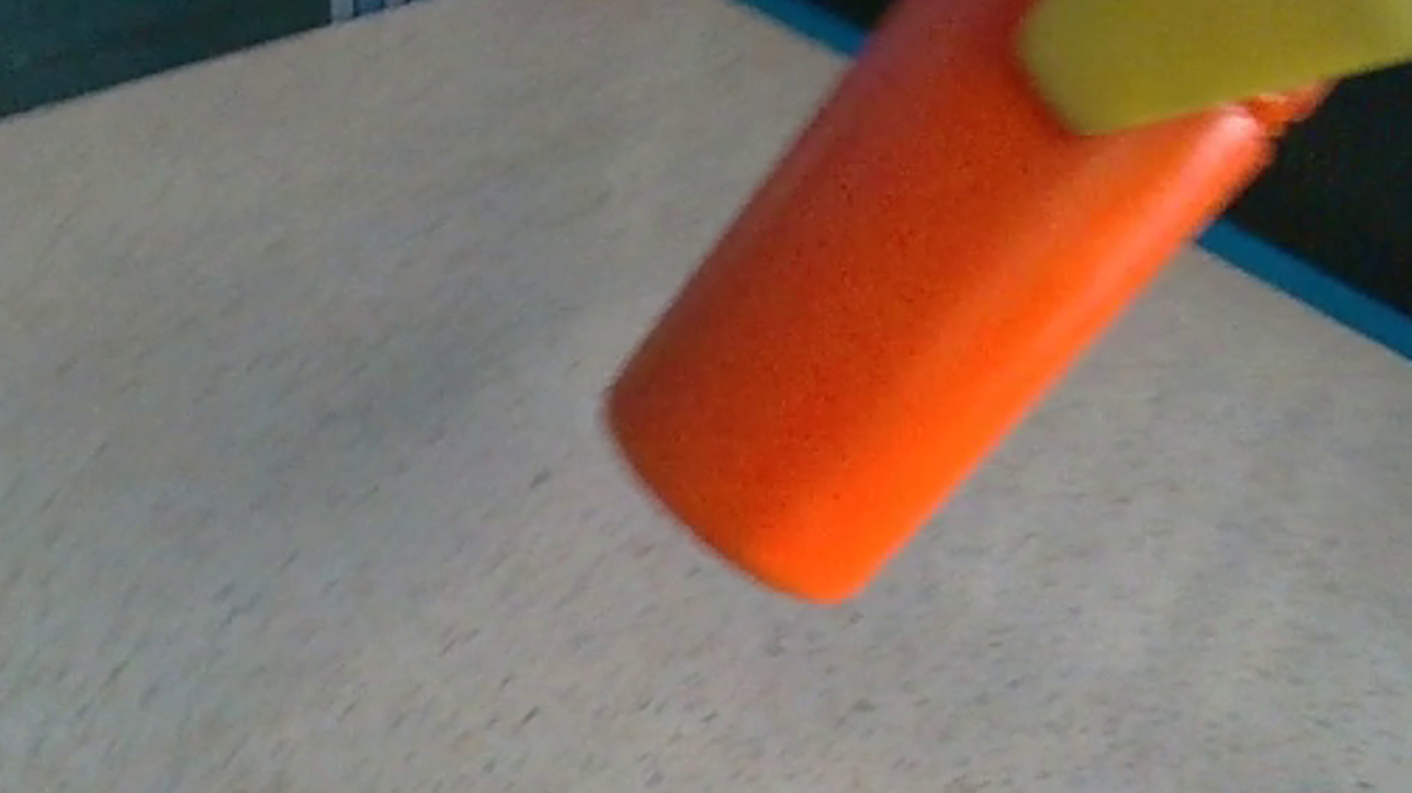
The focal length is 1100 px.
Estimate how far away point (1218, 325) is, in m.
0.53
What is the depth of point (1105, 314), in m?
0.15
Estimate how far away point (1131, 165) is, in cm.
13.3
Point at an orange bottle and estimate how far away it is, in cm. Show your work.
Position in the image: (938, 244)
Edge pixels: (828, 103), (1084, 346)
Span in the image = √((1084 - 828)² + (346 - 103)²) = 353 px
Actual span ≈ 4.8 cm
Depth = focal length × actual span / span in the image = 1100 × 4.8 / 353 = 15.0 cm
